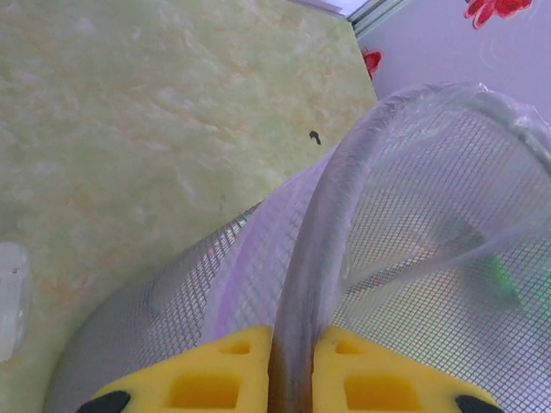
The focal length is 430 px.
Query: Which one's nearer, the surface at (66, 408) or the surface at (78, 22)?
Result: the surface at (66, 408)
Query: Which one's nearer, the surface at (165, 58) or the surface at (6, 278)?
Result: the surface at (6, 278)
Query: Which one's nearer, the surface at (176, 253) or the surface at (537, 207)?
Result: the surface at (537, 207)
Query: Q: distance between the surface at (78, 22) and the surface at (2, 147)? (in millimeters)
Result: approximately 146 millimeters
